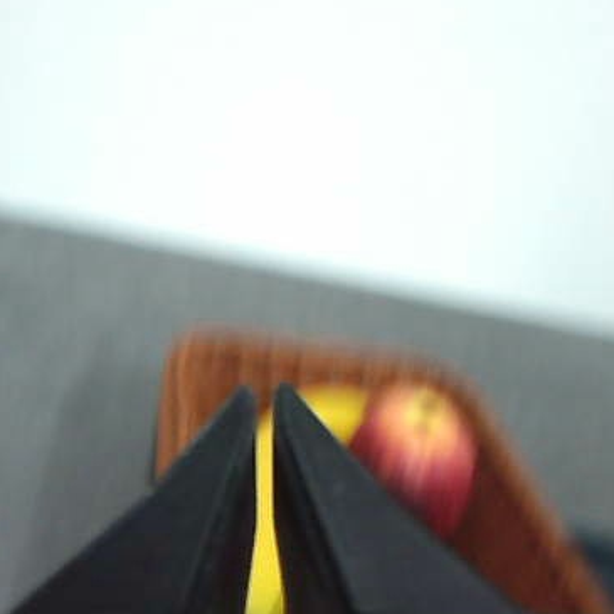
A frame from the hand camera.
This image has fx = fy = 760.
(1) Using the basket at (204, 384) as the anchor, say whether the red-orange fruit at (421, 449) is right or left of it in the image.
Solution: right
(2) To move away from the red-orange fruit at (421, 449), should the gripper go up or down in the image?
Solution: up
